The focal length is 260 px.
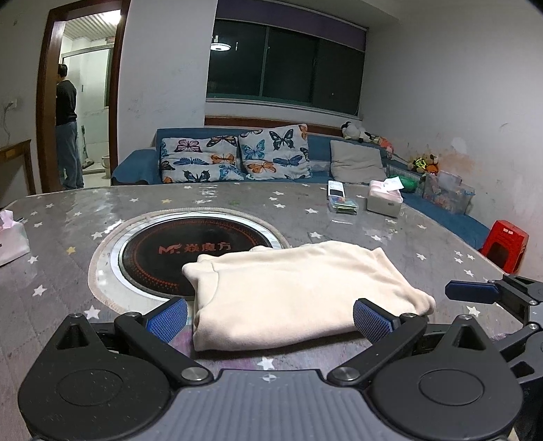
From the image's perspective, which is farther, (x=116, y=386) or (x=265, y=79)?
(x=265, y=79)

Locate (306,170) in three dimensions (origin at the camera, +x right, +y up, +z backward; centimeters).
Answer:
(30.4, 43.6, -220.4)

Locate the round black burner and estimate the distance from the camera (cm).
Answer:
[185,249], 37.8 cm

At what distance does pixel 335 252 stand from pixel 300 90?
3018mm

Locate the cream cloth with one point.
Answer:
[297,291]

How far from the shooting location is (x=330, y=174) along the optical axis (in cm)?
237.6

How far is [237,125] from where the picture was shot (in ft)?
7.50

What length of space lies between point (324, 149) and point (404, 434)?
2.47 meters

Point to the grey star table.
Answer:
(77, 215)

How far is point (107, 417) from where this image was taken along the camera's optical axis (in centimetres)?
3.4

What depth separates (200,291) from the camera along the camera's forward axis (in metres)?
0.25

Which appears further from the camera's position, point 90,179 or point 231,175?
point 90,179

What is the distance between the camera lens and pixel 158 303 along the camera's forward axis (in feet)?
0.86

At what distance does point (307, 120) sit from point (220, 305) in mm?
2826

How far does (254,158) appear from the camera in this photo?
2.05 m

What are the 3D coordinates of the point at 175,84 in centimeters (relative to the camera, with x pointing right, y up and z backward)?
(-79.4, 114.5, -184.5)

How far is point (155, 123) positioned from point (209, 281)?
2.09m

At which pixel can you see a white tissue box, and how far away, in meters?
(385, 201), 0.589 meters

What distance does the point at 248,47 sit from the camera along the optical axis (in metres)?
2.47

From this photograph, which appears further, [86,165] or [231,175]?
[86,165]

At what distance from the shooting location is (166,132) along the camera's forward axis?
1.89m
